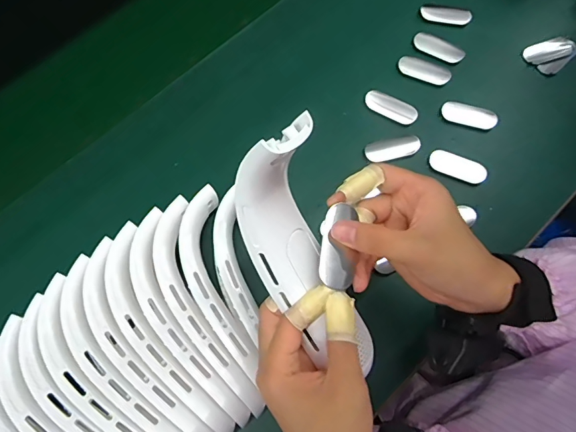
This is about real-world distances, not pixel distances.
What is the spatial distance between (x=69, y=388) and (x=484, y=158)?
1.441 ft

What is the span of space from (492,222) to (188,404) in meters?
0.33

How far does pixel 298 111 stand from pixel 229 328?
0.25 meters

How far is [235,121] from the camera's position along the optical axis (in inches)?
18.72

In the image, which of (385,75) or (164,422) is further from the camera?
(385,75)

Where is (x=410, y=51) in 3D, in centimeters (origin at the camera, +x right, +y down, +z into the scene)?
(13.9, -18.6, 48.4)

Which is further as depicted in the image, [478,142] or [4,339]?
[478,142]

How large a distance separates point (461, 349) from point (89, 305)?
0.971ft

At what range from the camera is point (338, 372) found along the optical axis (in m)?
0.26

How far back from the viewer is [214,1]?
0.71 meters

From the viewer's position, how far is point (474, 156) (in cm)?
44.7

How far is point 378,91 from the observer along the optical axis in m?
0.47

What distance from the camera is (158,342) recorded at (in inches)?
13.78

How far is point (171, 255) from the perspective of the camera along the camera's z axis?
0.37m

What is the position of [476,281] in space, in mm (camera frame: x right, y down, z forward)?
(124, 43, 281)

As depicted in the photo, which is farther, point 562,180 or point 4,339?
point 562,180

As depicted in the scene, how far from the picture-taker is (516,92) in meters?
0.47

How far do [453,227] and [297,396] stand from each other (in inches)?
5.76

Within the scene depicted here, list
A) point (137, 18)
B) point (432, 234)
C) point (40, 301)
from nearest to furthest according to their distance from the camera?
point (432, 234) → point (40, 301) → point (137, 18)

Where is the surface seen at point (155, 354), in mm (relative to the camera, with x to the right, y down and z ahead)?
(-107, 113, 347)

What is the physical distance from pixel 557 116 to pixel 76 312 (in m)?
0.52

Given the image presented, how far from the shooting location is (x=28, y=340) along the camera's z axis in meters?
0.35

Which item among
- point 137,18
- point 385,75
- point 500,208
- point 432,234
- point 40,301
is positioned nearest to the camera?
point 432,234
